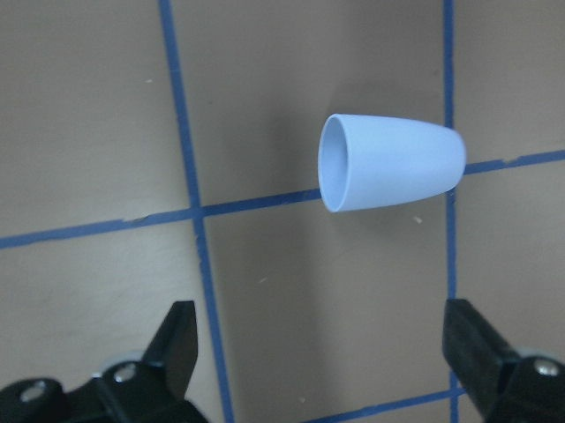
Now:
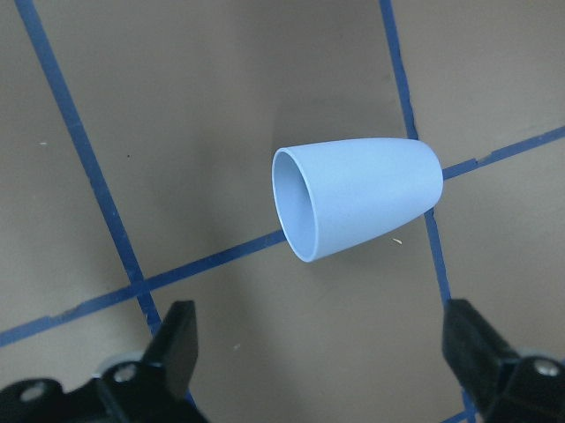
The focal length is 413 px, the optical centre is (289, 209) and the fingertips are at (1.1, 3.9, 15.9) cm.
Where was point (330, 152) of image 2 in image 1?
[373, 123]
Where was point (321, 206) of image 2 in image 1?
[356, 168]
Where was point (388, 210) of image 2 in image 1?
[411, 180]
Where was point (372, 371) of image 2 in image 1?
[373, 332]
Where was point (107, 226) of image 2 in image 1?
[182, 157]
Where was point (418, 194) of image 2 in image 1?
[439, 175]
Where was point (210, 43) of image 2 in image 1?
[293, 20]
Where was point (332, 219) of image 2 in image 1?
[362, 180]
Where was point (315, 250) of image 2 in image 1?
[342, 203]
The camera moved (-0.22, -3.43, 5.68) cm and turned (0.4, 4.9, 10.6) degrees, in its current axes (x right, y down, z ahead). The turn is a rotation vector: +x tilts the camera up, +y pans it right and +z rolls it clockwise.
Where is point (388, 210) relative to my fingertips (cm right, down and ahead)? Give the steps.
In image 1: (411, 180)
Lens distortion: small
Without the rotation = (411, 180) rotated by (-0.4, -4.9, -10.6) degrees = (367, 165)
Shift in y = 165 - 210 = -45 px
Pixels from centre = 165 - 209 = -44 px
Depth = (focal length * move down - pixels from centre * move ahead) / shift = (413 * (-3.43) - (-44) * 5.68) / (-45) = (-1416.59 - (-249.92)) / (-45) = -1166.67 / (-45) = 25.9 cm
Right of the camera = (x - centre x) * depth / focal length = (388 - 289) * 25.9 / 413 = 6.2 cm
Down from the camera = (y - centre y) * depth / focal length = (210 - 209) * 25.9 / 413 = 0.1 cm
From the fingertips = (right, down, depth) - fingertips = (6.2, 0.1, 25.9) - (1.1, 3.9, 15.9) = (5.1, -3.8, 10.0) cm
Between the fingers? no
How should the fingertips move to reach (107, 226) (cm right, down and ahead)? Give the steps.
In image 1: (182, 157)
Lens distortion: small
Without the rotation = (182, 157) rotated by (-0.4, -4.9, -10.6) degrees = (136, 183)
Shift in y = 183 - 226 = -43 px
Pixels from centre = 183 - 209 = -26 px
Depth = (focal length * move down - pixels from centre * move ahead) / shift = (413 * (-3.43) - (-26) * 5.68) / (-43) = (-1416.59 - (-147.68)) / (-43) = -1268.91 / (-43) = 29.5 cm
Right of the camera = (x - centre x) * depth / focal length = (107 - 289) * 29.5 / 413 = -13.0 cm
Down from the camera = (y - centre y) * depth / focal length = (226 - 209) * 29.5 / 413 = 1.2 cm
From the fingertips = (right, down, depth) - fingertips = (-13.0, 1.2, 29.5) - (1.1, 3.9, 15.9) = (-14.1, -2.7, 13.6) cm
Between the fingers? no
